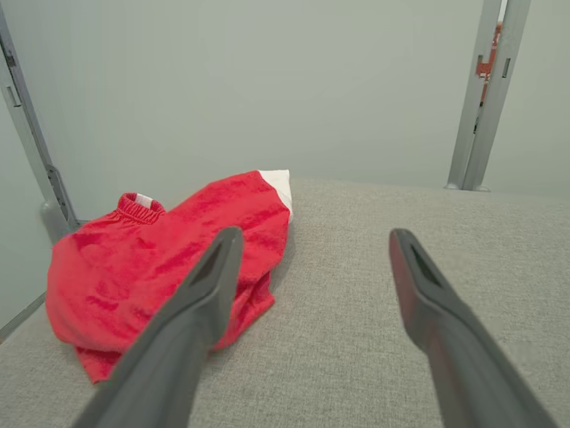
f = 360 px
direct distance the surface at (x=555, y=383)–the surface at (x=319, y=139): 64 centimetres
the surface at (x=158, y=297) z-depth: 23 centimetres
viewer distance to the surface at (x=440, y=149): 74 centimetres
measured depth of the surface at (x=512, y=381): 6 centimetres
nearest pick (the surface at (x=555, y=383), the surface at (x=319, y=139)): the surface at (x=555, y=383)
